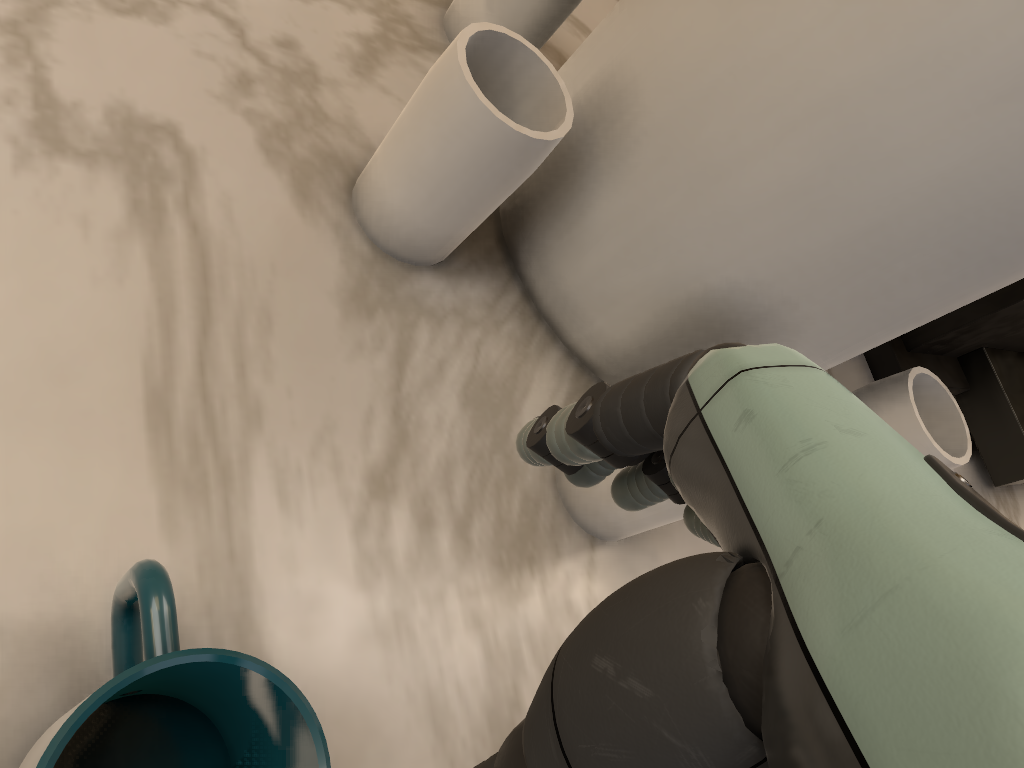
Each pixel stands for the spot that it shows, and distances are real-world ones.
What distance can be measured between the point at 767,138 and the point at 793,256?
66 mm

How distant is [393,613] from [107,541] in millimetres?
137

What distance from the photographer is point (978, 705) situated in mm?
66

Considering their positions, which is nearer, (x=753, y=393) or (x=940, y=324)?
(x=753, y=393)

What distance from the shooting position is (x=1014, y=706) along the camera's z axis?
0.064 metres

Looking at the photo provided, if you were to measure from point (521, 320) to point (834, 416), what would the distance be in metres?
0.412

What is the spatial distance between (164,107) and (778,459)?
0.426 m

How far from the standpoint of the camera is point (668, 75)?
1.339ft

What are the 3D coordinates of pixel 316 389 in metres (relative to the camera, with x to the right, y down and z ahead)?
(-0.106, 0.003, 0.404)

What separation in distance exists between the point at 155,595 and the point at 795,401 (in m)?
0.217

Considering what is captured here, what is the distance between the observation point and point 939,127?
336 millimetres

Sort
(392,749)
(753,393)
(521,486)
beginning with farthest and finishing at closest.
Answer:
(521,486) > (392,749) > (753,393)

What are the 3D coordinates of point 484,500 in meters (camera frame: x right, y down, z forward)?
(-0.016, 0.068, 0.438)

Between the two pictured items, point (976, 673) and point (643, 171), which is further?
point (643, 171)

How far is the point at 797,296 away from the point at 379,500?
260 millimetres

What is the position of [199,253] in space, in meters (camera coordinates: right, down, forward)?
(-0.166, -0.069, 0.396)

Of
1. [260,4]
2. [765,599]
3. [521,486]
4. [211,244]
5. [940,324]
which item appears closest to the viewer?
[765,599]

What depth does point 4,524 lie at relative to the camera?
0.299 m

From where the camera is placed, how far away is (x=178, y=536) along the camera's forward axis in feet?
1.098

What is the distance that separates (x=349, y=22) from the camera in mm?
537

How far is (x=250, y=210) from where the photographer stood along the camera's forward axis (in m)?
0.425

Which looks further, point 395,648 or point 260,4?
point 260,4

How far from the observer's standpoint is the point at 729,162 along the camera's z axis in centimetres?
39.3
